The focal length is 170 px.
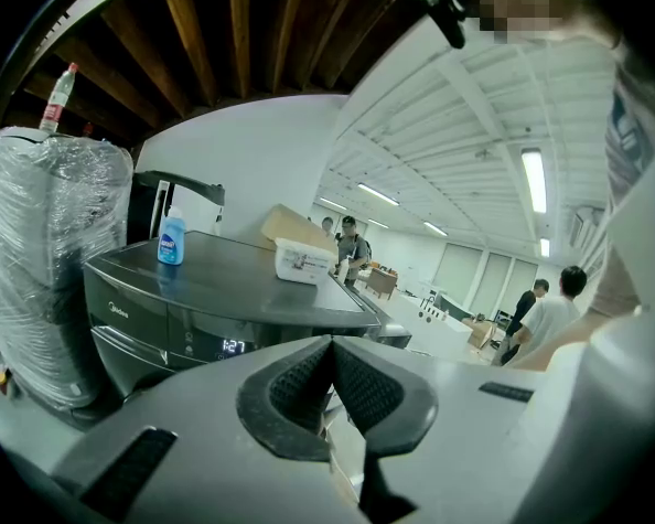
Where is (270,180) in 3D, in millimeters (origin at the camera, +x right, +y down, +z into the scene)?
(-525, -752, 1391)

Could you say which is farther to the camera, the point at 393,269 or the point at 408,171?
the point at 393,269

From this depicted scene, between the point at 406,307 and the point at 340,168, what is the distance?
330.1cm

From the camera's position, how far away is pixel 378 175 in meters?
3.16

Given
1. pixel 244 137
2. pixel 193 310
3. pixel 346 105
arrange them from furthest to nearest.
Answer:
pixel 346 105 > pixel 244 137 > pixel 193 310

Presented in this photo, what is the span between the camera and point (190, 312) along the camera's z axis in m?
0.19

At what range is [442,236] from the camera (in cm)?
478.6

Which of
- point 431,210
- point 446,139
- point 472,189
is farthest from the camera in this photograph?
point 431,210

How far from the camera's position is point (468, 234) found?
375.7 centimetres

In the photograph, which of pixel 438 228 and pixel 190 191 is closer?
pixel 190 191

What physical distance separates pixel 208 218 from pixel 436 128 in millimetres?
2406

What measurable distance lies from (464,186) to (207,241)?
3.39m

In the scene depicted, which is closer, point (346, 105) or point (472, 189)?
point (346, 105)

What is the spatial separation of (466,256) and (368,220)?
342.9 cm

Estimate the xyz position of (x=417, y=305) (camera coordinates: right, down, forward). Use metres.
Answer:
(1.694, 0.822, 2.882)

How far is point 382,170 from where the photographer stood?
287.6cm

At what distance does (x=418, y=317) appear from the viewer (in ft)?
8.93

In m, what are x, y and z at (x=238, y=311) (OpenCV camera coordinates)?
(-0.130, 0.074, 0.224)

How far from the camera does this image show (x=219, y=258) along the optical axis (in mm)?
396

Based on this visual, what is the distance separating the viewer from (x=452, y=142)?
1.45m

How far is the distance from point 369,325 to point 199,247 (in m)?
0.50

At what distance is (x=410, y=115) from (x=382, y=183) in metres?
2.15

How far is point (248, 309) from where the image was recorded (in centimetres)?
23.9
